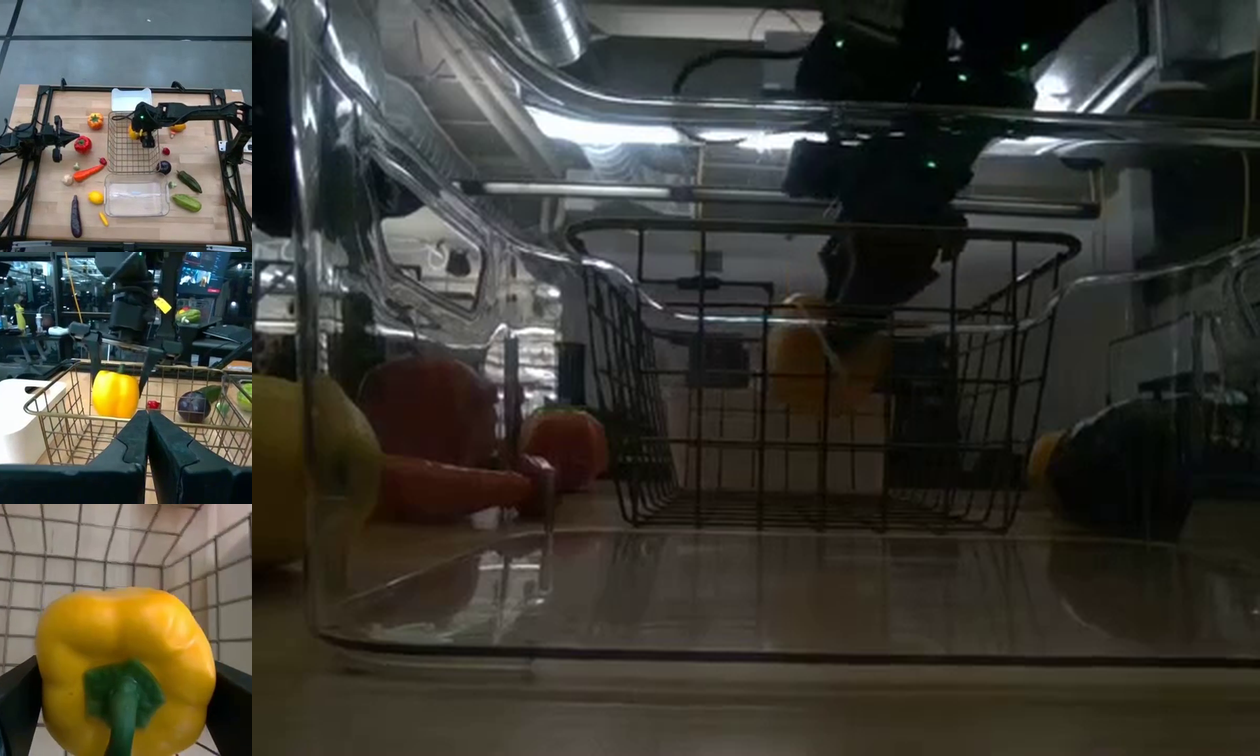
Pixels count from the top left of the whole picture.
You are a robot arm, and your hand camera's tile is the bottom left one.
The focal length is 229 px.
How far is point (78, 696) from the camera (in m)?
0.09
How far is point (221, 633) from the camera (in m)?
0.20
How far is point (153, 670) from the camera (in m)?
0.08
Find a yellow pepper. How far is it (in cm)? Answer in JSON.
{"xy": [125, 675], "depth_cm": 8.1}
